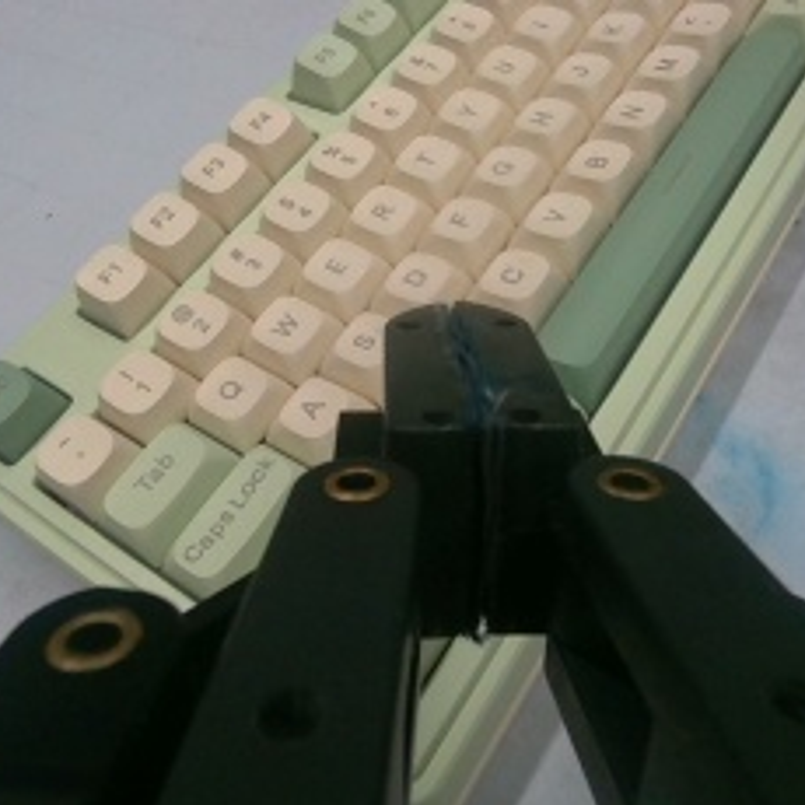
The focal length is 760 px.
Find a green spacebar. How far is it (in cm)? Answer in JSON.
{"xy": [593, 330], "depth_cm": 15.2}
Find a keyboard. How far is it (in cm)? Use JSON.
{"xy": [537, 159], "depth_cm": 17.9}
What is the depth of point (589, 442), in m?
0.088
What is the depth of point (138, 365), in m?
0.164
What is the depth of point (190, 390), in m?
0.165
